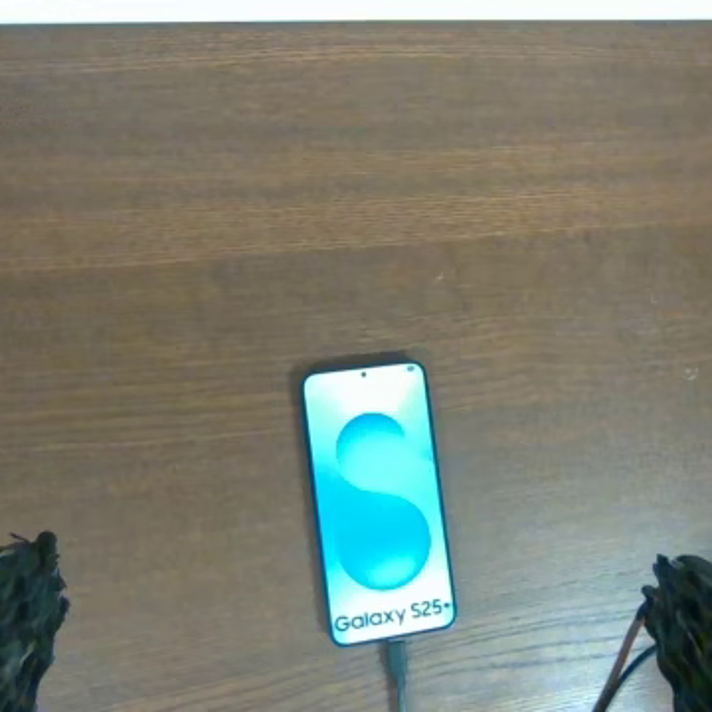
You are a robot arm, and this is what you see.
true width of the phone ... 7.4 cm.
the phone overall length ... 15.5 cm.
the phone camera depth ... 37.8 cm.
